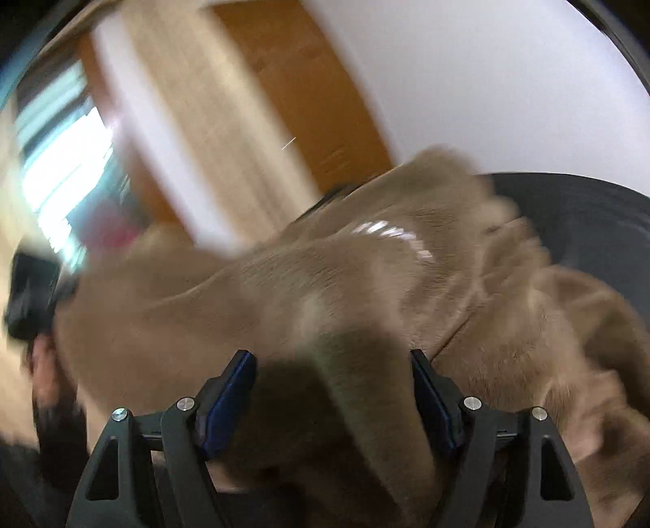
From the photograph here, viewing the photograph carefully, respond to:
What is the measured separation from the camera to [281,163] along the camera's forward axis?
968 millimetres

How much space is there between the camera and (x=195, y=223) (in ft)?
3.270

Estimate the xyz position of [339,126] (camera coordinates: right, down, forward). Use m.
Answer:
(0.066, -0.975, 1.328)

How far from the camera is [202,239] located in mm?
1027

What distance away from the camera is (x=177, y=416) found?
6.0 cm

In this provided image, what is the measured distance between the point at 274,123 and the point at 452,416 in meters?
1.176

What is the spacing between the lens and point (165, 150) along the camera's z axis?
0.827 metres

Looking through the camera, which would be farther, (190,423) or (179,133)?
(179,133)

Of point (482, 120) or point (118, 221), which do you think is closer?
point (118, 221)

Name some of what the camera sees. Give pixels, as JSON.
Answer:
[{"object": "bright window", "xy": [65, 171]}]

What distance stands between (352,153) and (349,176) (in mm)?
163

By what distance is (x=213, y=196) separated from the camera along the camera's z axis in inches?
37.63

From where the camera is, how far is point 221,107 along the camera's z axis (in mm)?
780

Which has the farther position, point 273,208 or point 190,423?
point 273,208

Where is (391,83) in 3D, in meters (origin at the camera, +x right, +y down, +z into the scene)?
(0.423, -1.344, 1.232)

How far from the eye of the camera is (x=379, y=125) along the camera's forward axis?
59.24 inches

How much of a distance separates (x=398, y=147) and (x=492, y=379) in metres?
1.888

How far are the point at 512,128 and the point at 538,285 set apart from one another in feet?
4.631
